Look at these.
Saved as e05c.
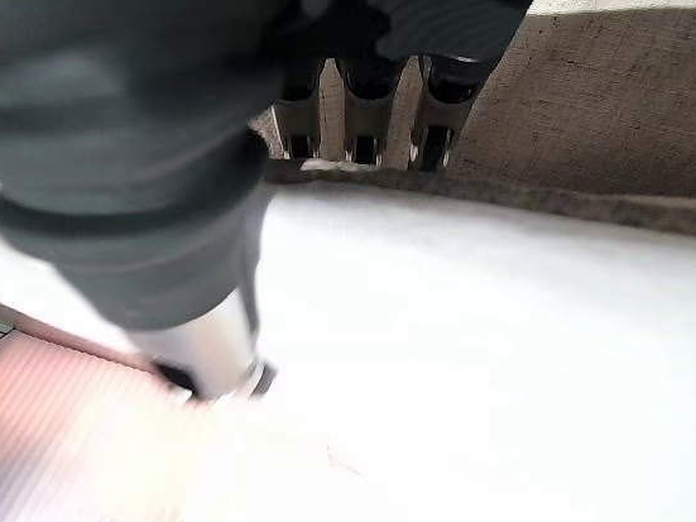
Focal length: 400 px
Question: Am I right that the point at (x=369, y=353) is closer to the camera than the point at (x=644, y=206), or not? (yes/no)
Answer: no

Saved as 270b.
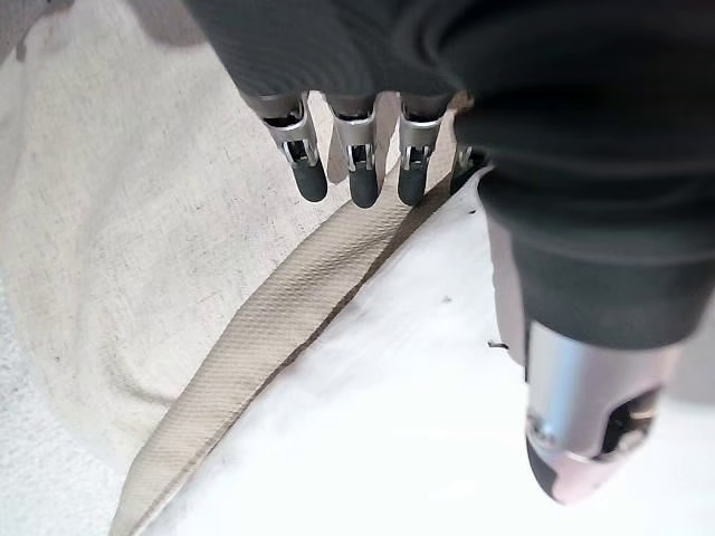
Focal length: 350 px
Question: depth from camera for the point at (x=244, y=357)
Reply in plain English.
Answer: Its depth is about 19.1 cm.

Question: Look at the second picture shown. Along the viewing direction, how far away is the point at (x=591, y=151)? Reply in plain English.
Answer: Close to 4.8 cm.

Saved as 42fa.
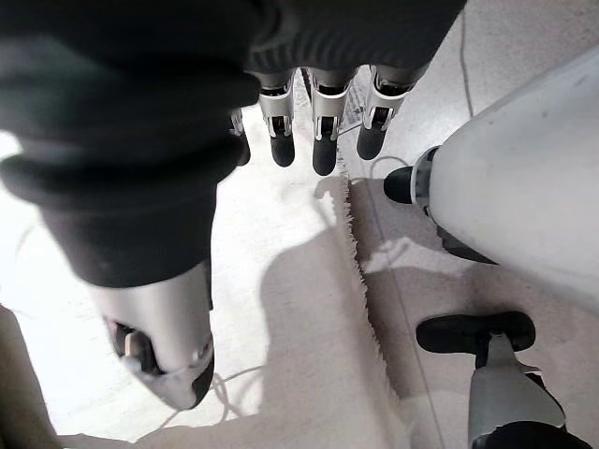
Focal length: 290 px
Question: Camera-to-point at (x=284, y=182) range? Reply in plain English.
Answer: 33.0 cm.

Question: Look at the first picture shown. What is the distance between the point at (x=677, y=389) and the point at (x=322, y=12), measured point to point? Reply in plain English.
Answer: About 9.4 cm.

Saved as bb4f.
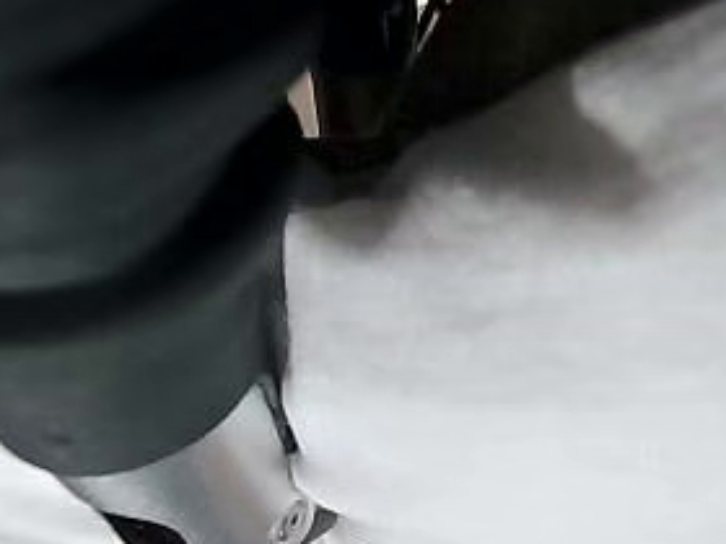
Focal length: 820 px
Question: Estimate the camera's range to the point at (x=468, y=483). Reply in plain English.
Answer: Somewhere near 8.9 cm.

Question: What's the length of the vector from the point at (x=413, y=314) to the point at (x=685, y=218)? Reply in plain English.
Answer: The distance is about 2.6 cm.

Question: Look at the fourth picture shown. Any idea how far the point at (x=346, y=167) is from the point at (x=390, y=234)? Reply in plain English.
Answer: It's about 0.8 cm.

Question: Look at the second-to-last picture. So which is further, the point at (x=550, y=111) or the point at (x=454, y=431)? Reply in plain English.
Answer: It would be the point at (x=454, y=431).

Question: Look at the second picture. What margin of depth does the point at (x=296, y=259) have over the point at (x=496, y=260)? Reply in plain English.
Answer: 4.7 cm.

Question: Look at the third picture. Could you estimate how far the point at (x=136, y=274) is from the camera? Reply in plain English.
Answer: 6.7 cm.

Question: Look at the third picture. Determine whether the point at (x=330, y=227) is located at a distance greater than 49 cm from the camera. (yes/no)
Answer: no

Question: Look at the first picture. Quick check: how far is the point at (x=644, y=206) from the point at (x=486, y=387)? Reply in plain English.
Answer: approx 4.9 cm

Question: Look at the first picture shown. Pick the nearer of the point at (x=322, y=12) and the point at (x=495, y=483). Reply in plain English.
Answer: That would be the point at (x=322, y=12).

